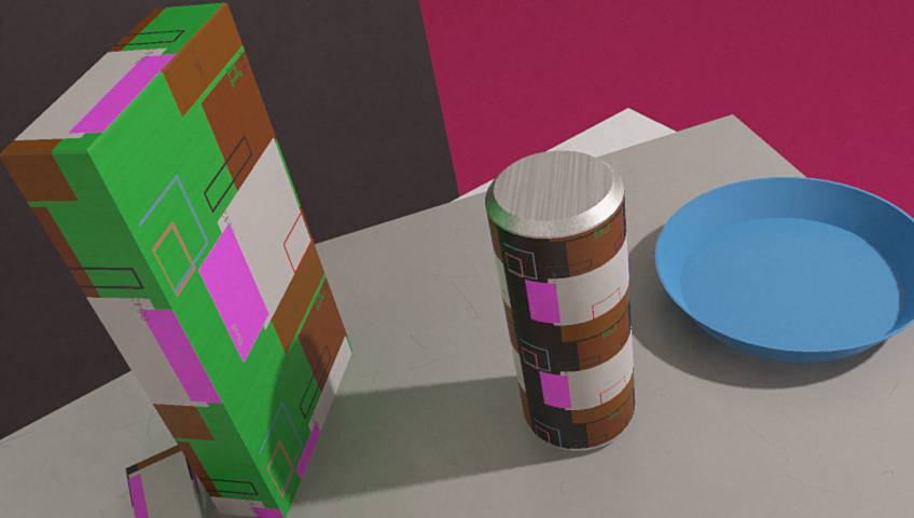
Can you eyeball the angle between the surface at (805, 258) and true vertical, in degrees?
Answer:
90°
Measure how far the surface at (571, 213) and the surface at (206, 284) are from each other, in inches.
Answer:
5.5 inches
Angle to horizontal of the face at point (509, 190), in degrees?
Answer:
0°
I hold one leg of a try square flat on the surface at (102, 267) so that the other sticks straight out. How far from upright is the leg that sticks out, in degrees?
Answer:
90°
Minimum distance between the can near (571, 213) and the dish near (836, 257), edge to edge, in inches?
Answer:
1.6 inches
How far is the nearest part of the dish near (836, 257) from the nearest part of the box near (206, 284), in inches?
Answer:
6.6 inches
